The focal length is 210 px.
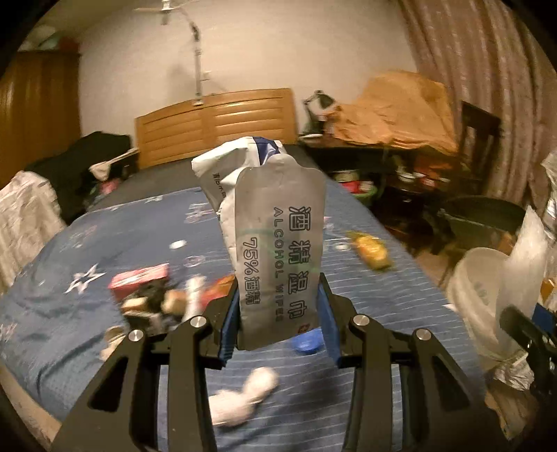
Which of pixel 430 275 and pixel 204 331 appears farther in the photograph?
pixel 430 275

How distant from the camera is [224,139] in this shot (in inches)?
65.80

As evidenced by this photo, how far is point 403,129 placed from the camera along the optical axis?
1.192 meters

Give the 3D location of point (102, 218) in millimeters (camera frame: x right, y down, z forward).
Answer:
(-862, -52, 763)

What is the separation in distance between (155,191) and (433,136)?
1.707 metres

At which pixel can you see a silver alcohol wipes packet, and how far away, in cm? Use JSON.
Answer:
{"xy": [279, 226], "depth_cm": 9.0}

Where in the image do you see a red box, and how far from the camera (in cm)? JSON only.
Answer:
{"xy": [139, 278], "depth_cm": 33.6}

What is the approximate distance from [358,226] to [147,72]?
218.4 cm

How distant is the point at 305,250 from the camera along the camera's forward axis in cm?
9.9

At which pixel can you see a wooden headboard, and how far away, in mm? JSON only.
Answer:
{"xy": [216, 122], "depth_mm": 1605}

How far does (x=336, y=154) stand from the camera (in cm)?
129.7

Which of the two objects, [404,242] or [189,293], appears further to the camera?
[404,242]

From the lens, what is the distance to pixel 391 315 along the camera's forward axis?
0.256m

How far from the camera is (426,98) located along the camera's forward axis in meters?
1.021

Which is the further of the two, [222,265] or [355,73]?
[355,73]

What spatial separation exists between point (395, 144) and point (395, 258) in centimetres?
113.9

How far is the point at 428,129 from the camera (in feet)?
3.421

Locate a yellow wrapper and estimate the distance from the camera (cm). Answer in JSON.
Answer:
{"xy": [373, 250], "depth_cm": 36.1}

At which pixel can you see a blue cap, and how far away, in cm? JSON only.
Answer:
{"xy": [306, 344], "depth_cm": 24.0}

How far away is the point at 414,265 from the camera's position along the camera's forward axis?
1.149 ft

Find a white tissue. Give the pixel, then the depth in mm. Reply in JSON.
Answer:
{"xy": [244, 393], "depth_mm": 183}

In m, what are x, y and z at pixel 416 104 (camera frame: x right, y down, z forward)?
(0.932, -0.865, 1.066)

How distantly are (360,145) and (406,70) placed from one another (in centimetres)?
124.5
